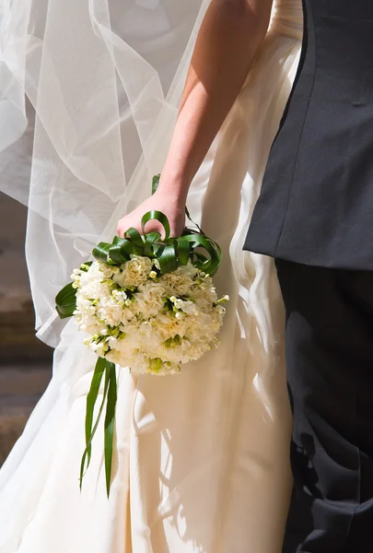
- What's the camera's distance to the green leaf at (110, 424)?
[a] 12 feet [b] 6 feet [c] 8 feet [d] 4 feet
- [b]
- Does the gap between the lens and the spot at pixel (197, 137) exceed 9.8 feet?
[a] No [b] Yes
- [a]
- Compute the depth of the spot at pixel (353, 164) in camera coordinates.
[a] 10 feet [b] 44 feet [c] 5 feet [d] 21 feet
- [c]
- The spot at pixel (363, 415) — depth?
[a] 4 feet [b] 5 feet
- [b]
